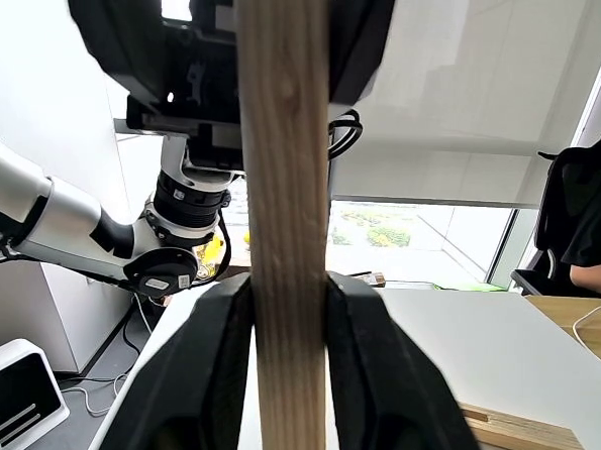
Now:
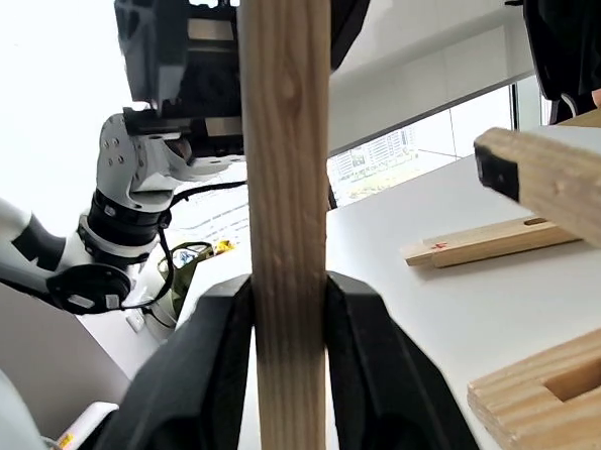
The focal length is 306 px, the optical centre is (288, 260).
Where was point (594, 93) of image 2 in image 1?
[573, 267]
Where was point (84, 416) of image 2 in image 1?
[3, 349]
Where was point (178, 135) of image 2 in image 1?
moved
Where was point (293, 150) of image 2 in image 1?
moved
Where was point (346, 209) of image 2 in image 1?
hidden
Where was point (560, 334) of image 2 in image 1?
out of view
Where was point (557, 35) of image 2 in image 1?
[567, 199]
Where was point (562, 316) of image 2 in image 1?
out of view
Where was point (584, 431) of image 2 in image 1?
out of view
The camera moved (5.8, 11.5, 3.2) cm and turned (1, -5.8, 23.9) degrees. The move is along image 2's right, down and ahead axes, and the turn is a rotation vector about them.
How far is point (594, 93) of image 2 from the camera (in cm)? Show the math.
Match in image 1: (573, 267)
Lens distortion: too large to triangulate
Estimated depth ≈ 81.2 cm
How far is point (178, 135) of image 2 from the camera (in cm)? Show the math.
Match in image 1: it moved, so can't triangulate
Estimated depth ≈ 13.5 cm
